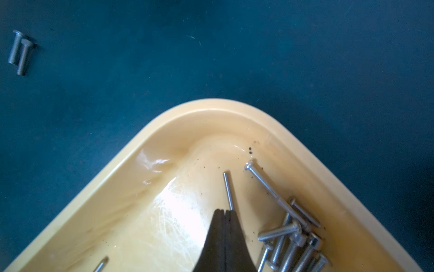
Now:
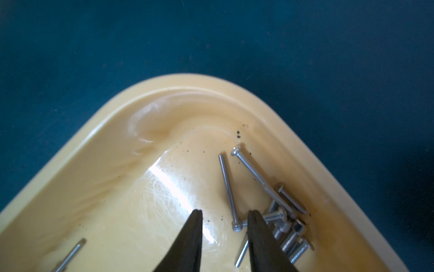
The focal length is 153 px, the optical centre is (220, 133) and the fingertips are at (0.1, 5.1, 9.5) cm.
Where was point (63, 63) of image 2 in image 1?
[100, 94]
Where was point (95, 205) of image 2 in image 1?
[118, 219]
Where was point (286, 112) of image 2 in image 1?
[293, 129]
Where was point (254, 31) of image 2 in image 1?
[260, 62]
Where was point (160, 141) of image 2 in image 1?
[180, 158]
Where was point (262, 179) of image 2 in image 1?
[275, 192]
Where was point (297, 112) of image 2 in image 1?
[303, 128]
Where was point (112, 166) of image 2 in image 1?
[136, 183]
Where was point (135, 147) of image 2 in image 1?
[158, 165]
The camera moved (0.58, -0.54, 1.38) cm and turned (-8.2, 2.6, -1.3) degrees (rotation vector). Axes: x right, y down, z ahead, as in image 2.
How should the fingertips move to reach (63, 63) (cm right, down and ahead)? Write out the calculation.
Same point in image 1: (100, 94)
Lens distortion: small
With the camera's turn undone = (100, 94) rotated by (8.2, -2.6, 1.3) degrees = (83, 64)
Parallax in x = 83 − 63 = 20 px
Pixels from centre = 83 − 220 = -137 px
Depth = (focal length × move right − pixels from centre × move ahead) ÷ parallax = (153 × 0.58 − (-137) × 1.38) ÷ 20 = (88.74 − (-189.06)) ÷ 20 = 277.8 ÷ 20 = 13.9 cm
Right of the camera ≈ -14.4 cm
Down from the camera ≈ -6.0 cm
From the fingertips = (right, down, depth) − fingertips = (-14.4, -6.0, 13.9) − (0.1, 5.1, 9.5) = (-14.5, -11.1, 4.4) cm
Between the fingers? no
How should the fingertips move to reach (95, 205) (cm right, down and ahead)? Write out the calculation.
Same point in image 1: (118, 219)
Lens distortion: small
With the camera's turn undone = (118, 219) rotated by (8.2, -2.6, 1.3) degrees = (113, 192)
Parallax in x = 113 − 95 = 18 px
Pixels from centre = 113 − 220 = -107 px
Depth = (focal length × move right − pixels from centre × move ahead) ÷ parallax = (153 × 0.58 − (-107) × 1.38) ÷ 18 = (88.74 − (-147.66)) ÷ 18 = 236.4 ÷ 18 = 13.1 cm
Right of the camera ≈ -10.8 cm
Down from the camera ≈ 5.8 cm
From the fingertips = (right, down, depth) − fingertips = (-10.8, 5.8, 13.1) − (0.1, 5.1, 9.5) = (-10.9, 0.7, 3.6) cm
Between the fingers? no
